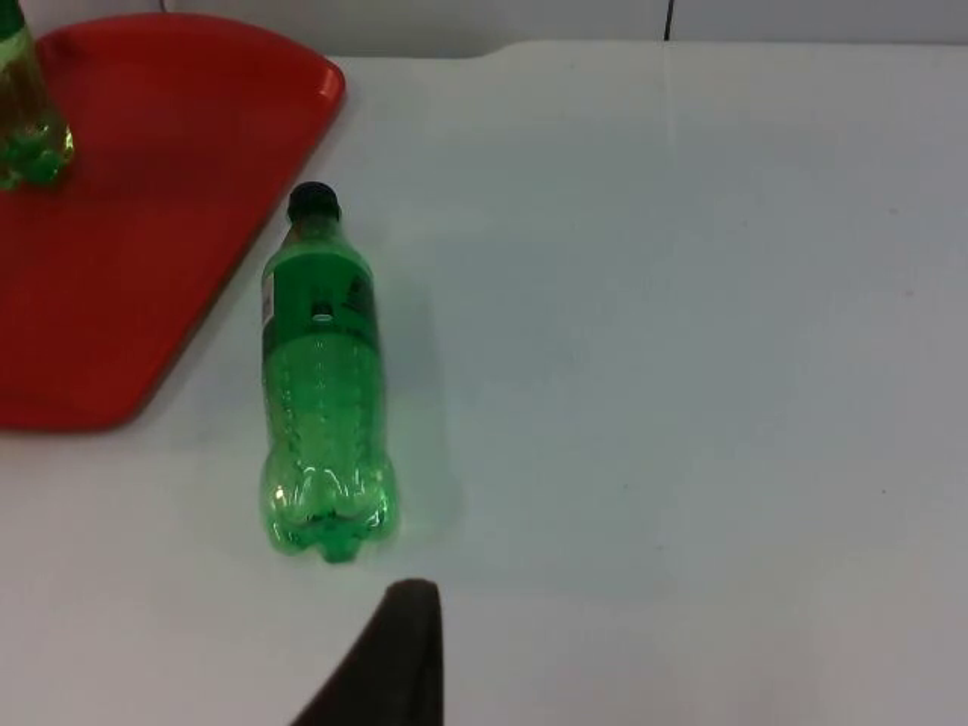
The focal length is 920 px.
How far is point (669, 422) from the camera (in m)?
0.48
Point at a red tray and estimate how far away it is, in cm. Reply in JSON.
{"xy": [197, 114], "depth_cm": 66.8}
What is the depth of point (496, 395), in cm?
49.9
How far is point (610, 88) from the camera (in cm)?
68.4
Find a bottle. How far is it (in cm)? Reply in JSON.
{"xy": [327, 475], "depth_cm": 42.1}
